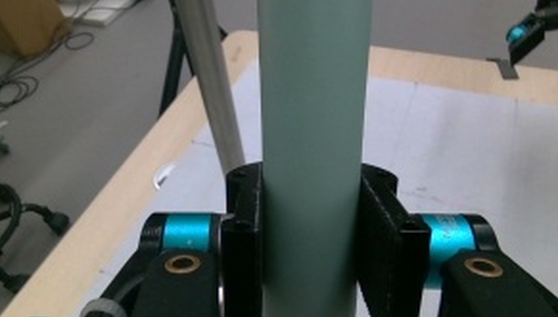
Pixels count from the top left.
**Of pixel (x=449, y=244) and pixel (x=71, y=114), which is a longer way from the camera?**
I'd go with pixel (x=71, y=114).

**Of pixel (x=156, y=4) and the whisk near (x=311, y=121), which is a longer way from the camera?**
I'd go with pixel (x=156, y=4).

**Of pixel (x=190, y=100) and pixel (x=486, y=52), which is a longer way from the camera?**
I'd go with pixel (x=486, y=52).

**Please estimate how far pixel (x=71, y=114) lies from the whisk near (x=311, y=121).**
That's roughly 175.6 cm.

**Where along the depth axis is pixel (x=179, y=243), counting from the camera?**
7.6 cm from the camera.

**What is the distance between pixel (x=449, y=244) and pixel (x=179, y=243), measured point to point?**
Straight line: 4.9 cm.

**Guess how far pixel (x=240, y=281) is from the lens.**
Roughly 7.4 cm.

